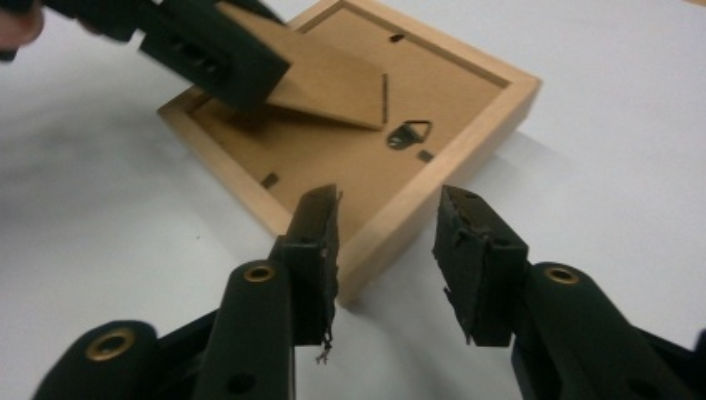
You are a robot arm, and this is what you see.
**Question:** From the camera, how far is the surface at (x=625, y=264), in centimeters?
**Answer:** Maybe 14.8 cm.

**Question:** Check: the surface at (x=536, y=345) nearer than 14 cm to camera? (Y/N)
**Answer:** Y

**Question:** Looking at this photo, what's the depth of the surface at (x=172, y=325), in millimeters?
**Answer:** Roughly 137 mm.

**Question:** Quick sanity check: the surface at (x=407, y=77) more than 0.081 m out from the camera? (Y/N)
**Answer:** Y

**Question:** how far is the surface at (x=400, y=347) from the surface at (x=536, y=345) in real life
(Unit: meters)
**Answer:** They're about 0.074 m apart.

